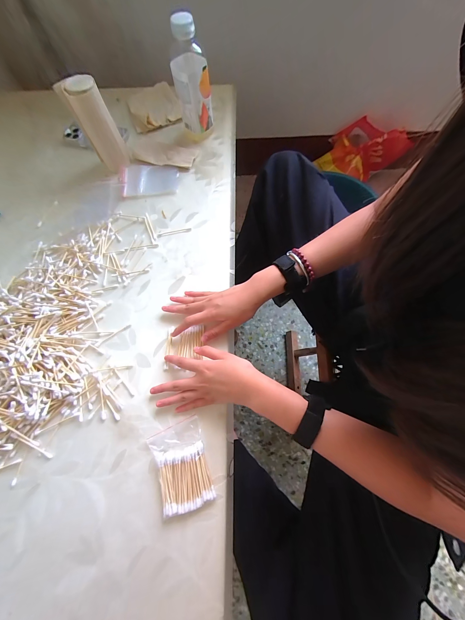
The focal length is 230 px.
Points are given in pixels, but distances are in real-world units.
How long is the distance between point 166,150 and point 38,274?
37.1cm

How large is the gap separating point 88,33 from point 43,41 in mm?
162

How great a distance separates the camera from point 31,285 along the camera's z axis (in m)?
0.42

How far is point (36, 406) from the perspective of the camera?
340mm

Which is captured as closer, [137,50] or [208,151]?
[208,151]

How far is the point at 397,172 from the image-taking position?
0.91m

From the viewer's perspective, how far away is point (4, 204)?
0.50m

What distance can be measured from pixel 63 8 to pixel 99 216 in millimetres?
506

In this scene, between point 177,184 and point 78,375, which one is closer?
point 78,375

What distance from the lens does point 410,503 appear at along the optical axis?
0.22m

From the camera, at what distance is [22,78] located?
0.72 m

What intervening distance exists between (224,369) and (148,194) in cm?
40.5

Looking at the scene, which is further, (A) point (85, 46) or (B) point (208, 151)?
(A) point (85, 46)

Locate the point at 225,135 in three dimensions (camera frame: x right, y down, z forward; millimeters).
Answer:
(-15, -400, 535)

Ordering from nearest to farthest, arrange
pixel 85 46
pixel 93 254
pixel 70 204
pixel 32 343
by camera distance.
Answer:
pixel 32 343, pixel 93 254, pixel 70 204, pixel 85 46

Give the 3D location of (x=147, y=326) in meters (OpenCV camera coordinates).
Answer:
(-0.147, 0.028, 0.402)

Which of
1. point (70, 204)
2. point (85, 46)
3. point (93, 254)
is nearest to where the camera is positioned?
point (93, 254)

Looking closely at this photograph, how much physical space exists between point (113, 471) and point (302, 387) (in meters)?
0.56

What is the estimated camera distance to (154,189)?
491 mm

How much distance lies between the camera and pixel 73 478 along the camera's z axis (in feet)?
1.07

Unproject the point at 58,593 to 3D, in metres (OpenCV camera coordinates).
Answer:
(-0.218, 0.356, 0.287)

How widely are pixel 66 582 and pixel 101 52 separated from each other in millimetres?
1124

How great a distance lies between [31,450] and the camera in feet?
1.11
